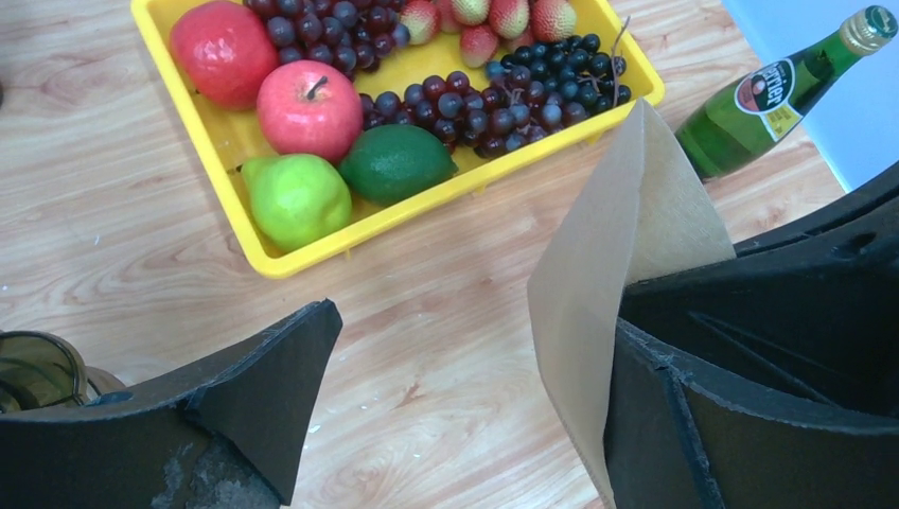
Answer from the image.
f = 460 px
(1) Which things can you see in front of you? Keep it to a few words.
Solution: Yellow tray of fruit, green bottle, brown paper piece, brownish glass
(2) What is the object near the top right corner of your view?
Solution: It is a green glass bottle with a Perrier label.
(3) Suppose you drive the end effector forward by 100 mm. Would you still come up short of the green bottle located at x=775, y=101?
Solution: Yes.
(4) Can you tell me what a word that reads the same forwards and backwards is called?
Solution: A palindrome
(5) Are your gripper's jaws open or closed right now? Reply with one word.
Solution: Open
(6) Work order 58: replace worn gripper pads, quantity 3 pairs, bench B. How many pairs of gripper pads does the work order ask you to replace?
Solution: The work order asks for 3 pairs of gripper pads.
